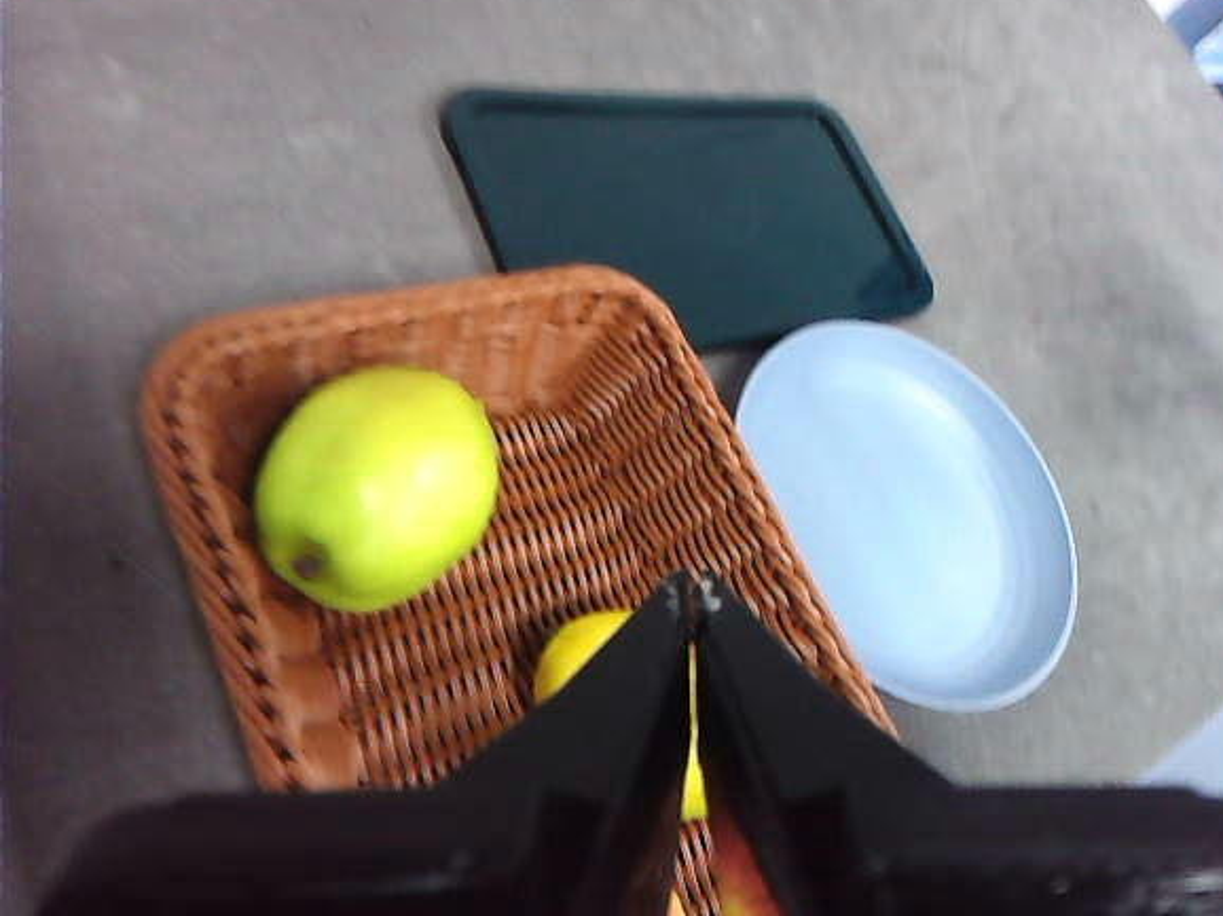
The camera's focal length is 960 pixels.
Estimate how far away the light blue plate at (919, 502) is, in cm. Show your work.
Actual size ≈ 20.4 cm
Edge pixels: (830, 322), (1018, 698)
Apparent size = √((1018 − 830)² + (698 − 322)²) = 420 px
Depth = focal length × actual size ÷ apparent size = 960 × 20.4 ÷ 420 = 46.6 cm
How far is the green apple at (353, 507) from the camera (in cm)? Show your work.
Actual size ≈ 8.0 cm
Edge pixels: (284, 577), (468, 393)
Apparent size = √((468 − 284)² + (577 − 393)²) = 260 px
Depth = focal length × actual size ÷ apparent size = 960 × 8.0 ÷ 260 = 29.5 cm
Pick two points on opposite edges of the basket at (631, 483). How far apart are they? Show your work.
Actual size ≈ 20.1 cm
Edge pixels: (186, 565), (767, 493)
Apparent size = √((767 − 186)² + (565 − 493)²) = 585 px
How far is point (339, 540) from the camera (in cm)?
28.4
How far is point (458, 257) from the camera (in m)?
0.442
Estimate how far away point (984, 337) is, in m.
0.598
